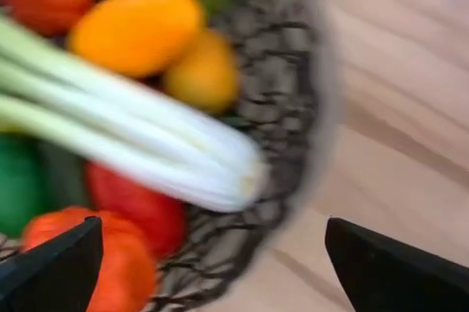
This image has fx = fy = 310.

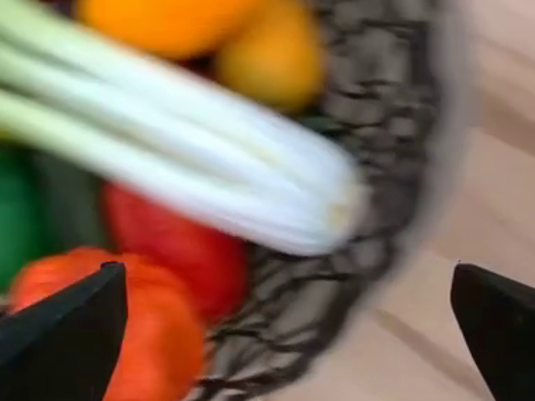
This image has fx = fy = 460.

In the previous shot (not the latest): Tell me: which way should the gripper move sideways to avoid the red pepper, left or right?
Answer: Right.
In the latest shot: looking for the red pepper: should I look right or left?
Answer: Left.
